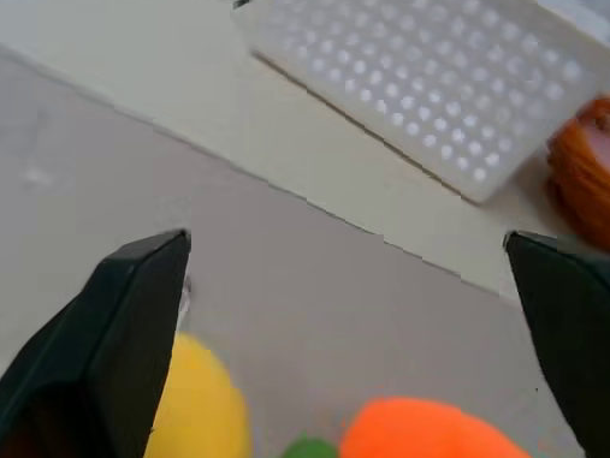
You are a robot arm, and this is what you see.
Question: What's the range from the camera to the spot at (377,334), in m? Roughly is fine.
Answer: Roughly 0.23 meters from the viewpoint.

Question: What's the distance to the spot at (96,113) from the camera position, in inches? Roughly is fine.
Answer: The spot at (96,113) sits about 10 inches away.

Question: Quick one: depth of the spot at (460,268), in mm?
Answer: The camera is 301 millimeters from the spot at (460,268).

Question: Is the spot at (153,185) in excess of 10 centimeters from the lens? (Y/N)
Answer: Y

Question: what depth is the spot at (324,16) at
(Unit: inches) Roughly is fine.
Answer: 14 inches, roughly.

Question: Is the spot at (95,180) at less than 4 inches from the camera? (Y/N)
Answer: N

